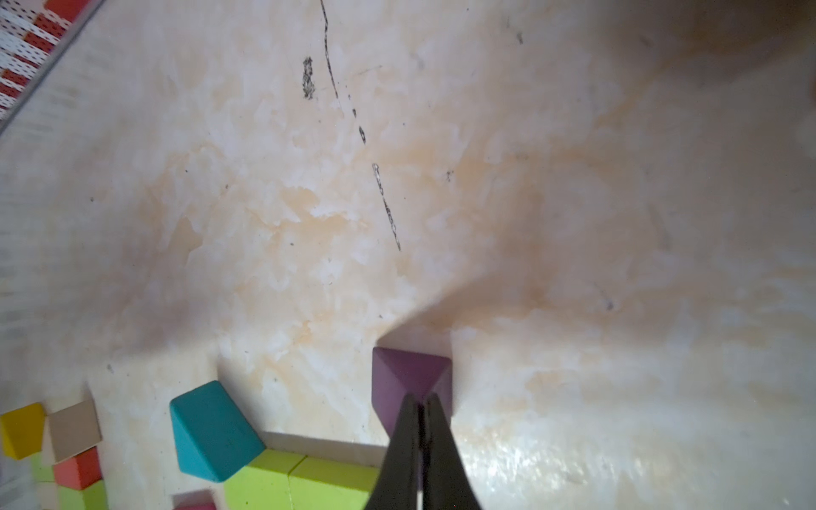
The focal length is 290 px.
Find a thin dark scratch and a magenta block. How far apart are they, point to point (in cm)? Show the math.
Thin dark scratch: at (375, 165), depth ≈ 14.5 cm
Magenta block: at (403, 372), depth ≈ 11.9 cm
Difference in the image plane ≈ 8.9 cm
Depth difference = 14.5 - 11.9 = 2.6 cm
Distance = √(difference in the image plane² + depth difference²) = √(8.9² + 2.6²) = 9.3 cm
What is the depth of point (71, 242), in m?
0.284
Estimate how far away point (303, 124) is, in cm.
16.1
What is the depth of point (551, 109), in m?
0.113
